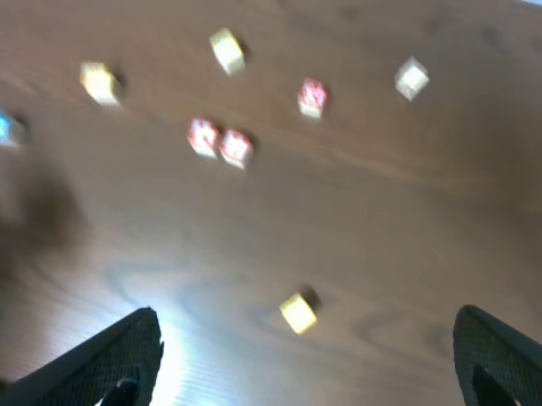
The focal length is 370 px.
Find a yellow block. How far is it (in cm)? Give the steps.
Location: (298, 314)
Opposite edges: (288, 300), (308, 327)
Apparent size = sqrt((308 - 288)**2 + (327 - 300)**2) = 34 px
True size ~ 4.1 cm
Distance from the camera = focal length * true size / apparent size = 370 * 4.1 / 34 = 44.6 cm
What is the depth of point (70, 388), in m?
0.064
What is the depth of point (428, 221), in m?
0.507
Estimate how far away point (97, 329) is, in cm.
46.0
